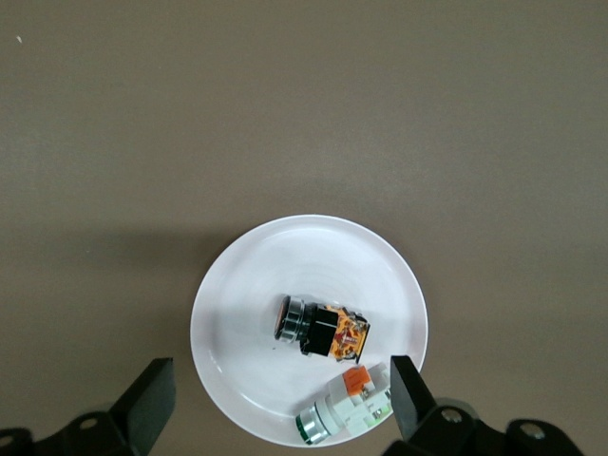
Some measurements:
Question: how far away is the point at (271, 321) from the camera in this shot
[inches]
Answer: Around 11.7 in.

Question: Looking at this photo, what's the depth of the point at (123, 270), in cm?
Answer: Close to 29.4 cm.

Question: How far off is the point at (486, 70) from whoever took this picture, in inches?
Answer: I'd estimate 11.7 in.

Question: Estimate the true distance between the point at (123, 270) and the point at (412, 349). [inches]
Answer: Roughly 9.5 in.

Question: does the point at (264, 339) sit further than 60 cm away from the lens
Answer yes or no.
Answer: no

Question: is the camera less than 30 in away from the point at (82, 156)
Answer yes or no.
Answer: yes

